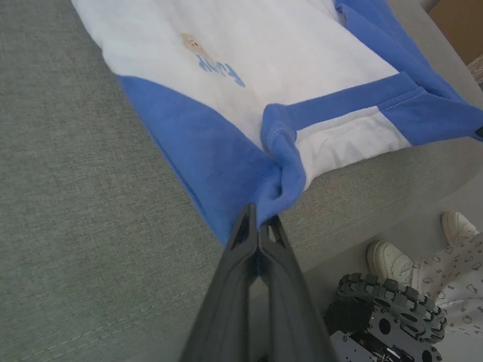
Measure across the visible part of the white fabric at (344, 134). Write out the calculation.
Physical span ≈ 4.3 cm
Edges: (337, 117), (355, 161)
Span in the image = √((355 − 337)² + (161 − 117)²) = 48 px
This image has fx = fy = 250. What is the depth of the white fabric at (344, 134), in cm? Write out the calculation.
Distance = focal length × physical span / span in the image = 250 × 4.3 / 48 = 22.4 cm
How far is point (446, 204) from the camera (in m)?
0.77
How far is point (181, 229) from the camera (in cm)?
17.6
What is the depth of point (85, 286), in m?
0.15
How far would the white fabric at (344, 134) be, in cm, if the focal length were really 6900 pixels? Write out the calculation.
Distance = focal length × physical span / span in the image = 6900 × 4.3 / 48 = 618.1 cm
